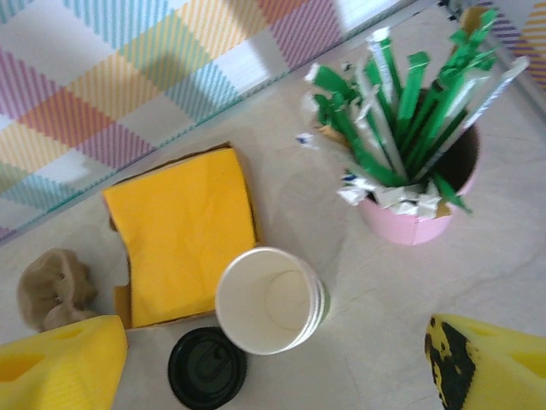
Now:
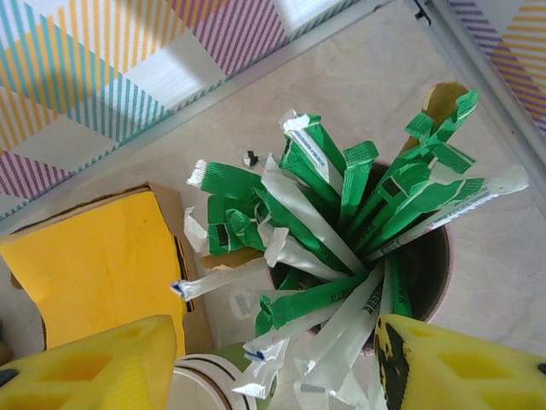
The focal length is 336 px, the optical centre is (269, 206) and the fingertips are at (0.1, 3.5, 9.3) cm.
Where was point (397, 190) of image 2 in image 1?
[442, 88]
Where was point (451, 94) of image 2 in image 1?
[478, 13]
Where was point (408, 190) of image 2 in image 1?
[451, 85]
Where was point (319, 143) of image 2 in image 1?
[388, 63]
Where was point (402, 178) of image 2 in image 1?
[447, 78]
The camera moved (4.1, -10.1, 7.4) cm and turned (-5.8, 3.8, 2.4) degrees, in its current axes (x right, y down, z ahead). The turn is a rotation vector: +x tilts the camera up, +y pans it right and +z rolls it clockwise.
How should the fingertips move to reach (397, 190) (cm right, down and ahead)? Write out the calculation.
In image 1: (442, 88)
Lens distortion: small
With the camera's turn undone = (442, 88) rotated by (5.8, -3.8, -2.4) degrees = (416, 46)
Shift in y = 46 - 190 = -144 px
Pixels from centre = 46 - 206 = -160 px
Depth = (focal length * move down - pixels from centre * move ahead) / shift = (336 * (-10.1) - (-160) * 7.4) / (-144) = (-3393.6 - (-1184)) / (-144) = -2209.6 / (-144) = 15.3 cm
Right of the camera = (x - centre x) * depth / focal length = (397 - 269) * 15.3 / 336 = 5.8 cm
Down from the camera = (y - centre y) * depth / focal length = (190 - 206) * 15.3 / 336 = -0.7 cm
Offset = (right, down, depth) - fingertips = (5.8, -0.7, 15.3) - (0.1, 3.5, 9.3) = (5.7, -4.2, 6.0) cm
Between the fingers? no
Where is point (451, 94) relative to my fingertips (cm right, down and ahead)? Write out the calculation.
In image 1: (478, 13)
Lens distortion: small
With the camera's turn undone = (478, 13) rotated by (5.8, -3.8, -2.4) degrees = (452, -35)
Shift in y = -35 - 94 = -129 px
Pixels from centre = -35 - 206 = -241 px
Depth = (focal length * move down - pixels from centre * move ahead) / shift = (336 * (-10.1) - (-241) * 7.4) / (-129) = (-3393.6 - (-1783.4)) / (-129) = -1610.2 / (-129) = 12.5 cm
Right of the camera = (x - centre x) * depth / focal length = (451 - 269) * 12.5 / 336 = 6.8 cm
Down from the camera = (y - centre y) * depth / focal length = (94 - 206) * 12.5 / 336 = -4.2 cm
Offset = (right, down, depth) - fingertips = (6.8, -4.2, 12.5) - (0.1, 3.5, 9.3) = (6.7, -7.7, 3.2) cm
Between the fingers? no
